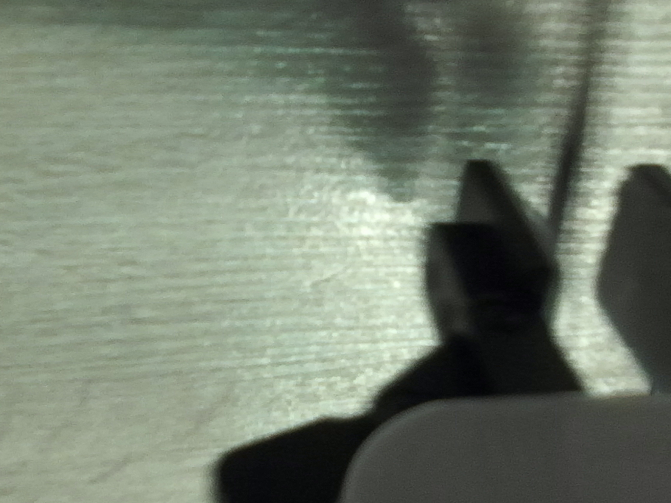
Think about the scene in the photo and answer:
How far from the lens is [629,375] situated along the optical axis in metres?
0.225

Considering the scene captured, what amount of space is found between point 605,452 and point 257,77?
0.321 feet

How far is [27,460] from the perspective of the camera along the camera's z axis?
0.633ft

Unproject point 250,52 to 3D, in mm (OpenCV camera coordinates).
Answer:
(-16, -38, 148)

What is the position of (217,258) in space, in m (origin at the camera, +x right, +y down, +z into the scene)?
(-0.026, 0.002, 0.172)

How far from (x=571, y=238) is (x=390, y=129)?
0.056 m

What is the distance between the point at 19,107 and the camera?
143mm

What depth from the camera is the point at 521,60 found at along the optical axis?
163mm

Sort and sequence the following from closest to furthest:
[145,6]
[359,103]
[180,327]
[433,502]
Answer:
[433,502], [145,6], [359,103], [180,327]

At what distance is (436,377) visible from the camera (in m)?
0.113

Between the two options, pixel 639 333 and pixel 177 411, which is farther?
pixel 177 411

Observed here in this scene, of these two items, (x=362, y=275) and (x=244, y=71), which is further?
(x=362, y=275)

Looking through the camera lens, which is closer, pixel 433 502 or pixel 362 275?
pixel 433 502

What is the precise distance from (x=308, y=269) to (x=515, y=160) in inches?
2.00

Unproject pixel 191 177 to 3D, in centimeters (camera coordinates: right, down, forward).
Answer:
(-3.0, -1.5, 16.0)

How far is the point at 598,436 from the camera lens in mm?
81

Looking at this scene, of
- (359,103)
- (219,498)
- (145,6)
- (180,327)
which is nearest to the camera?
(219,498)

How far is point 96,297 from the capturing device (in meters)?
0.171

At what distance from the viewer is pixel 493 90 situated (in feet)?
0.541

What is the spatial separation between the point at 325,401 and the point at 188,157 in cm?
7.9

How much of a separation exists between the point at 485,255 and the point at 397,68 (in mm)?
44

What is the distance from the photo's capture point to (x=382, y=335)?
196mm
